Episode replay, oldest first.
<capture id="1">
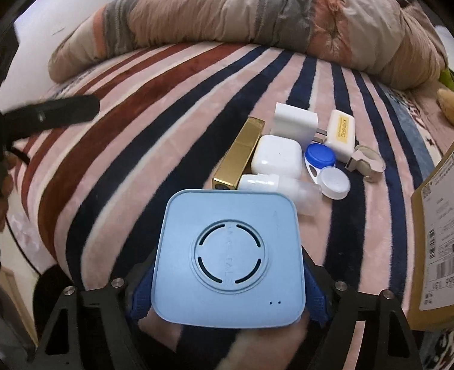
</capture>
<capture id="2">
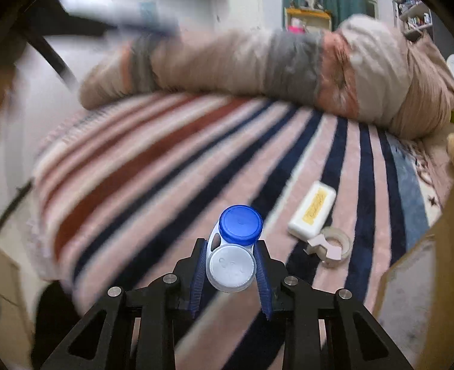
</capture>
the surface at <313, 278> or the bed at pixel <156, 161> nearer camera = surface at <313, 278>
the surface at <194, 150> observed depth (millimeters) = 315
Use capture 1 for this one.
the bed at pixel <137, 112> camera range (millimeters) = 219
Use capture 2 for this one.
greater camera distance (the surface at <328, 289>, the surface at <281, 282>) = surface at <328, 289>
